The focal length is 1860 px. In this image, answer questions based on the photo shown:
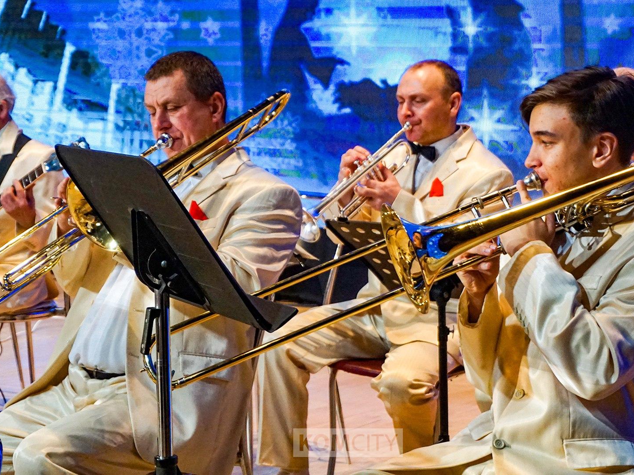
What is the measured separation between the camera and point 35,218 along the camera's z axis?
29.5 feet

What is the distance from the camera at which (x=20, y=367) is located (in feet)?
31.8

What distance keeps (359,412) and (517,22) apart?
10.3 ft

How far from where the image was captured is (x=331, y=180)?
13297mm

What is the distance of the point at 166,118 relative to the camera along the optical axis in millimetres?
6220

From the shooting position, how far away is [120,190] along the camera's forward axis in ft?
13.8

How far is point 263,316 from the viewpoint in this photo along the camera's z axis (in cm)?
398

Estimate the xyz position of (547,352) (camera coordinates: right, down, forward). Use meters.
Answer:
(0.50, 0.25, 4.05)

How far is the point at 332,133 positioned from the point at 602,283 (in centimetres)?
899

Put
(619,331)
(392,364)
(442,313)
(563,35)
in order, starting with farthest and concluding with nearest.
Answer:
(563,35), (392,364), (442,313), (619,331)

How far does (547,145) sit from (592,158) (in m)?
0.12

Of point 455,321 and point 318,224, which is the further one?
point 318,224

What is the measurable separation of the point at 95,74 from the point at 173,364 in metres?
10.2

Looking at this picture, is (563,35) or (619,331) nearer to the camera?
(619,331)

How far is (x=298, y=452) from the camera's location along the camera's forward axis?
717 cm

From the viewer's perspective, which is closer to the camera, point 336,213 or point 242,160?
point 242,160

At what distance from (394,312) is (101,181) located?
129 inches

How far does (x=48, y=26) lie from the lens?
15.8 meters

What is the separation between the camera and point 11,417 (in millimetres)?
5810

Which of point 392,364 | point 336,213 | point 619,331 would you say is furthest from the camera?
point 336,213

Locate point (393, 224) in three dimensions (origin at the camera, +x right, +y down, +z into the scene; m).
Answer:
(0.17, -0.03, 4.26)

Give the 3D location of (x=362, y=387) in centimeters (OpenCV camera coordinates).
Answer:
(26, 87, 1084)

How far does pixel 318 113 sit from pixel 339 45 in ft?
1.92
